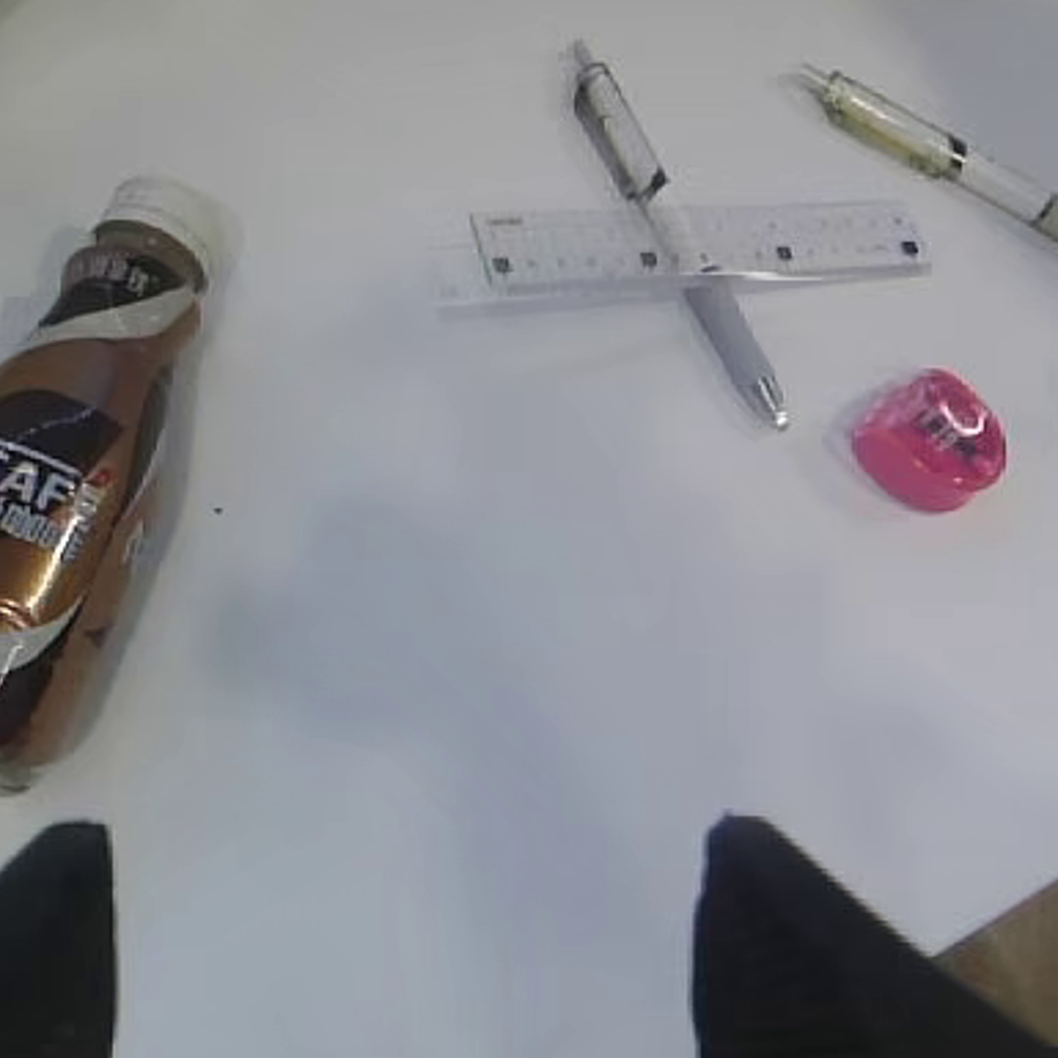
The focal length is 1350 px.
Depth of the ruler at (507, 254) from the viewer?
42.4cm
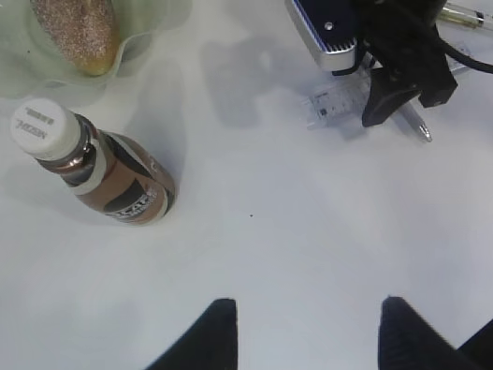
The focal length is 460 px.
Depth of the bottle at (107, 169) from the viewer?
29.4cm
